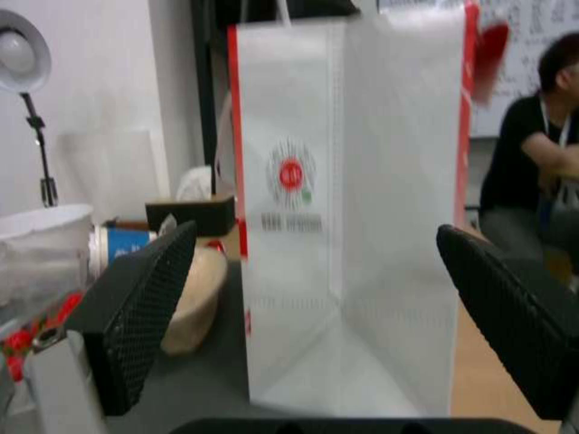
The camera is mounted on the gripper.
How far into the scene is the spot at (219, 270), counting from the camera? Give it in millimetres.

Roughly 451 millimetres from the viewpoint.

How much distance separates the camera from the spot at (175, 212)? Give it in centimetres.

It's roughly 79 centimetres from the lens.

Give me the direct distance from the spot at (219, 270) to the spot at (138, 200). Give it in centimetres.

Approximately 58 centimetres.

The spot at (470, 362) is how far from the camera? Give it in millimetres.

Its depth is about 326 millimetres.

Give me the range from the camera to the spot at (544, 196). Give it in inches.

Roughly 58 inches from the viewpoint.

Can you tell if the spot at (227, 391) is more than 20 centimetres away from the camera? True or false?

True.

